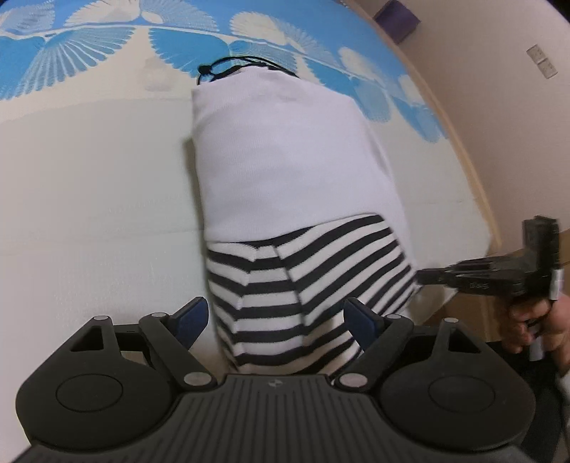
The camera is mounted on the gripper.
(1) I'd like to know which is nearer the camera: the point at (193, 266) or the point at (492, 194).
Solution: point at (193, 266)
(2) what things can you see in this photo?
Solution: a soft fabric item with a white part and a striped part, a pale surface with a blue pattern, a black gripper, a hand with a black device, and a wall switch.
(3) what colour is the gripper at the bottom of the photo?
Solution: black
(4) Quick one: depth of the spot at (89, 199), in metres? Just the number.
Solution: 0.171
(5) how about the point at (163, 233), is it farther than 0.4m from the camera
Solution: No
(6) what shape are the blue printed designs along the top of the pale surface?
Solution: round, like circles
